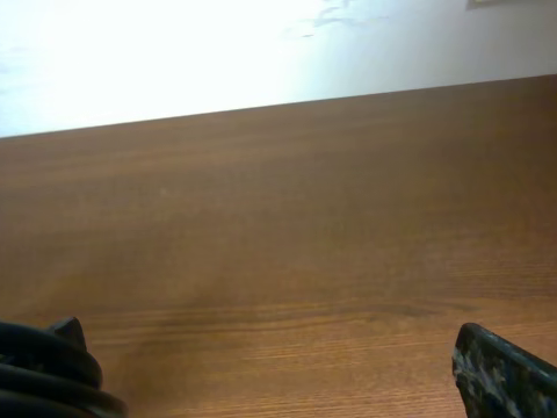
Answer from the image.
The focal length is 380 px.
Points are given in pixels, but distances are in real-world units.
The estimated distance from the spot at pixel <245, 148> to the spot at pixel <246, 283> is 10 in.
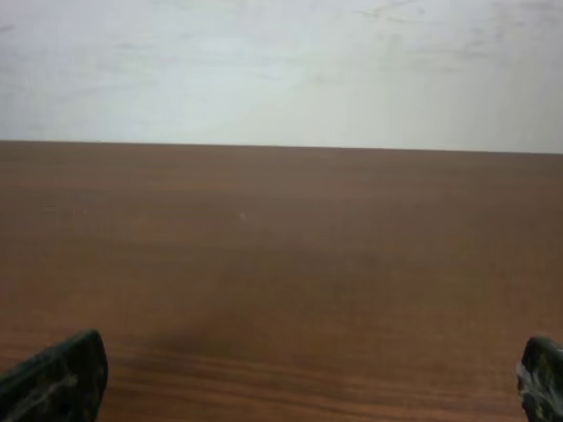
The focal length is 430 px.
The estimated distance from the spot at pixel <542, 349> to the spot at pixel <131, 278> is 14 in.
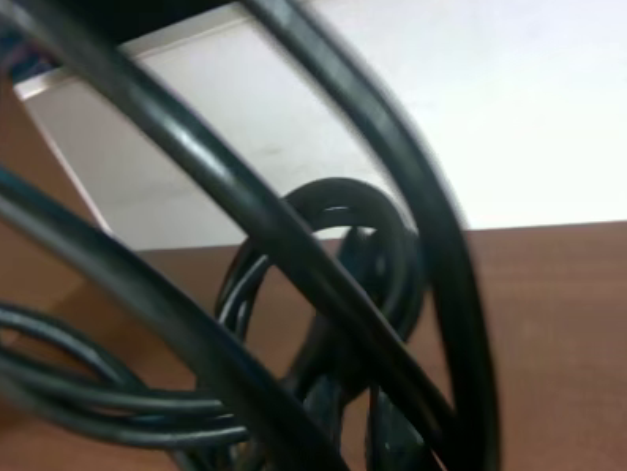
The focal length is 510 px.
The estimated distance from the spot at pixel <446, 84> to the spot at pixel <487, 206> is 7 in.
